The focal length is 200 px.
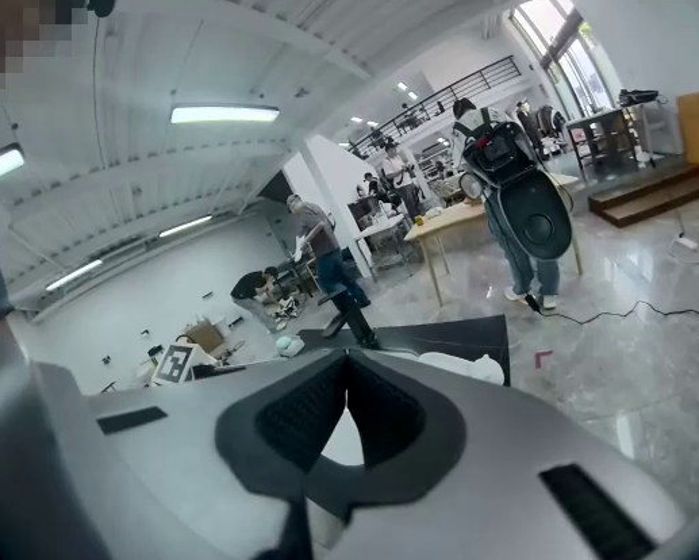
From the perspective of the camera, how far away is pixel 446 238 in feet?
9.188

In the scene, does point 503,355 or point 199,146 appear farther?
point 199,146

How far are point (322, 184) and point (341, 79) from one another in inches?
64.55

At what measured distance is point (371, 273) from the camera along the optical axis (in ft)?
10.488

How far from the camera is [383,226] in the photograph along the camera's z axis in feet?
8.832

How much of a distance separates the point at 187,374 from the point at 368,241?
3.561m

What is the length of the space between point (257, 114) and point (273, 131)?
119.4 cm

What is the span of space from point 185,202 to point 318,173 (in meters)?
2.649

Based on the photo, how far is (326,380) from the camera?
98 mm

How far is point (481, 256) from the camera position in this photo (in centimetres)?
214.7

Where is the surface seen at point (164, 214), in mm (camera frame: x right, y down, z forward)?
(-3468, -1106, 2890)

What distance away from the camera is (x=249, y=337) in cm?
362.9

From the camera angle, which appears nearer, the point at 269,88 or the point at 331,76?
the point at 269,88

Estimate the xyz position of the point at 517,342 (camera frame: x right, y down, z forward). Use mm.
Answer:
(1036, 423, 1054)

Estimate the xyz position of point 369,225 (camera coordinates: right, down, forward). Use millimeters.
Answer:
(365, -977, 3533)

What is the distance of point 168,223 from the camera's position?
3275mm

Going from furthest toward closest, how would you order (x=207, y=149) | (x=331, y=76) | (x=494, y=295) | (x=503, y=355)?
1. (x=207, y=149)
2. (x=331, y=76)
3. (x=494, y=295)
4. (x=503, y=355)

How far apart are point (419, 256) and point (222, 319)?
436.2cm

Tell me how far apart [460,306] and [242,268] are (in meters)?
4.686

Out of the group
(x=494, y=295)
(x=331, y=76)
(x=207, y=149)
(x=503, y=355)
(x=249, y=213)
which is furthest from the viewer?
(x=249, y=213)

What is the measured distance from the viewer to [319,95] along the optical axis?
85.14 inches

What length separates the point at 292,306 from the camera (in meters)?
3.640

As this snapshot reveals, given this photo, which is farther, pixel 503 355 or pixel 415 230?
pixel 415 230
